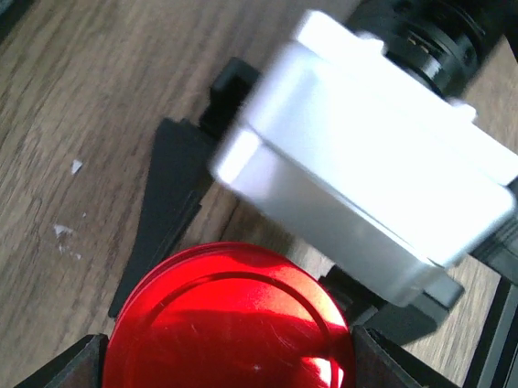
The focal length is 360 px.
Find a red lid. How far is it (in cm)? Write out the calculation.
Position in the image: (230, 343)
Edge pixels: (110, 340), (350, 340)
Size in pixels = 350 - 110 = 240 px
True size ≈ 5.7 cm
Depth = focal length · true size / size in pixels = 360 · 5.7 / 240 = 8.6 cm
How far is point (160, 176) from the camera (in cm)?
11.6
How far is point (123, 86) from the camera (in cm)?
21.0
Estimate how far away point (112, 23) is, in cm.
21.2
